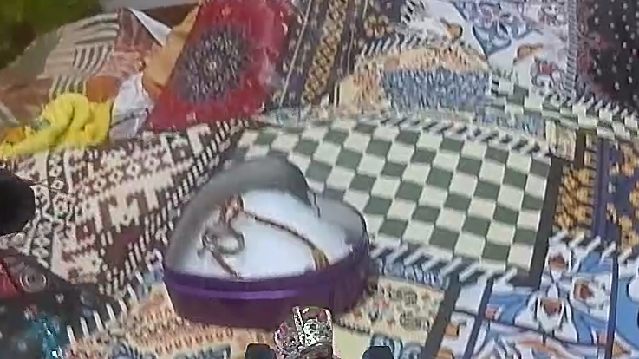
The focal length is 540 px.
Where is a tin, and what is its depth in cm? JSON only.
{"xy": [265, 296], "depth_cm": 24.3}
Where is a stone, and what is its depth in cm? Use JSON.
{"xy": [303, 333], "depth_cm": 15.7}
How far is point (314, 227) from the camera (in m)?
0.28
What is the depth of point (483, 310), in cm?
24.8
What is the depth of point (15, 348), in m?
0.26
